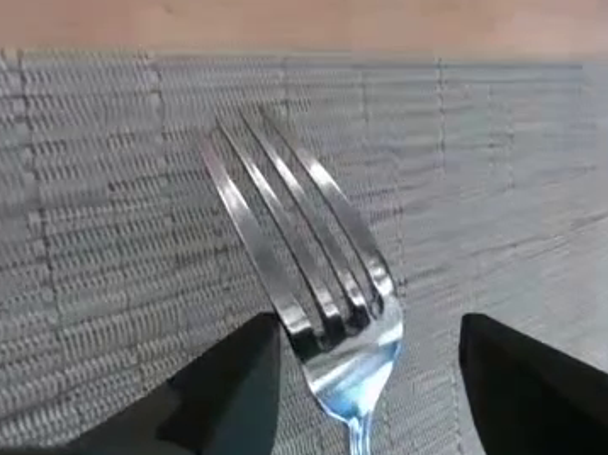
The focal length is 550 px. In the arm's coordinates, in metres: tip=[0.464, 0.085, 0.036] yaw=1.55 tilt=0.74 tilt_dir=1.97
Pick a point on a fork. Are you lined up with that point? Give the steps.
Fork: at (345, 350)
Going straight down, the gripper lands at: (373, 340)
Offset right in the image ≈ -0.005 m
Offset up in the image ≈ -0.001 m
Image right, in the arm's axes = (cos(yaw), sin(yaw)) = (cos(1.55), sin(1.55)) = (0.021, 1.000)
Image up, in the arm's axes = (-sin(yaw), cos(yaw)) = (-1.000, 0.021)
Move = offset right × image right + offset up × image up = -0.005 × (0.021, 1.000) + (-0.001) × (-1.000, 0.021) = (0.001, -0.005) m
Goal = tip + move = (0.464, 0.085) + (0.001, -0.005) = (0.465, 0.080) m
Length of the move = √(0.001² + (-0.005)²) = 0.005 m
Lined up (within 0.02 m)? 0.005 < 0.02, so yes
